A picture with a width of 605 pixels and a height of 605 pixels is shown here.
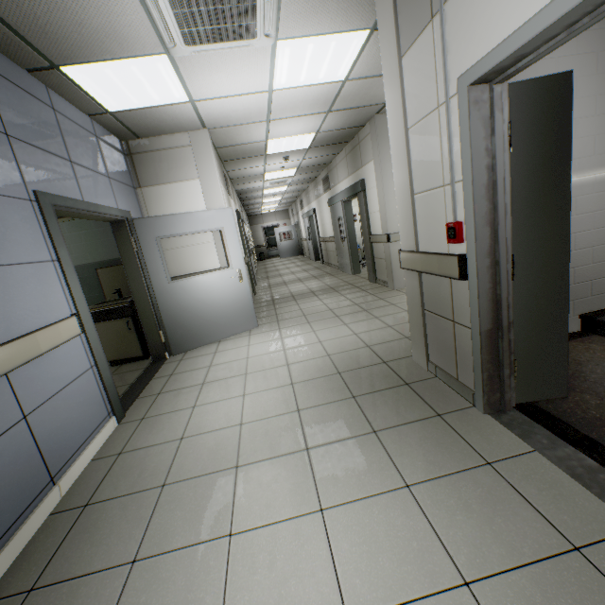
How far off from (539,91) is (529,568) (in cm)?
239

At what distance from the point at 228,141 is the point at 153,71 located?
250cm

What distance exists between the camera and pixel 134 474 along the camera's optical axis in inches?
87.0

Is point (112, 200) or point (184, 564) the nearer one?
point (184, 564)

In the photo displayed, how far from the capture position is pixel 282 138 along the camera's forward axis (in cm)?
589

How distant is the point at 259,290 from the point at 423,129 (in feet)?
24.4

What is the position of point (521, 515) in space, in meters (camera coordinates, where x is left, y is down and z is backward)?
(-1.04, 1.01, -1.44)

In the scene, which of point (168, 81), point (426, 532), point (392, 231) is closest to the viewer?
point (426, 532)

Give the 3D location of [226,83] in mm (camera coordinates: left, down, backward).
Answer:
(885, -2545, -3518)

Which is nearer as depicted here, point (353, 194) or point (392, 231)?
point (392, 231)

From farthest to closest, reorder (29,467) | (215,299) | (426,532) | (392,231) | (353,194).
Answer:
(353,194) > (392,231) > (215,299) > (29,467) > (426,532)

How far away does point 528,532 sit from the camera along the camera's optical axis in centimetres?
136

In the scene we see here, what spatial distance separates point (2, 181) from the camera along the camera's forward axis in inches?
86.0

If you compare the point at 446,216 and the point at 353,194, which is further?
the point at 353,194

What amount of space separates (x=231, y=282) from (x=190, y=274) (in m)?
0.76

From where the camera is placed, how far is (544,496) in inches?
59.3

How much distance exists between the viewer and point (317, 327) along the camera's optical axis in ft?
15.6

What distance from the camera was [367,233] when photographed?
6.95m

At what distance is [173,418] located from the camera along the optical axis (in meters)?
2.87

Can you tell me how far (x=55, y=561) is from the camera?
1646 mm

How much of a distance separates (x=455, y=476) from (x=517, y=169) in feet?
6.07

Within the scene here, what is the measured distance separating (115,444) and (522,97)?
3862 mm

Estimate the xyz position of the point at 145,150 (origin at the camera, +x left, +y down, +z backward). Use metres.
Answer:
(2.45, -2.36, -4.70)
